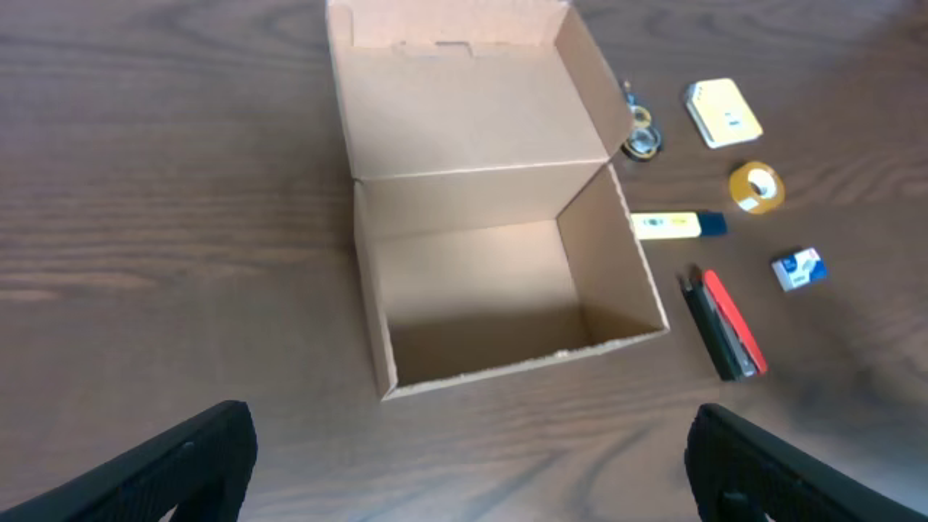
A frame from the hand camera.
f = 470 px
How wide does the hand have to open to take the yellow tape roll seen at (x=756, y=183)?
about 5.8 centimeters

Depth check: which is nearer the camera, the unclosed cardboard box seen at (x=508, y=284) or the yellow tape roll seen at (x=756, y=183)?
the unclosed cardboard box

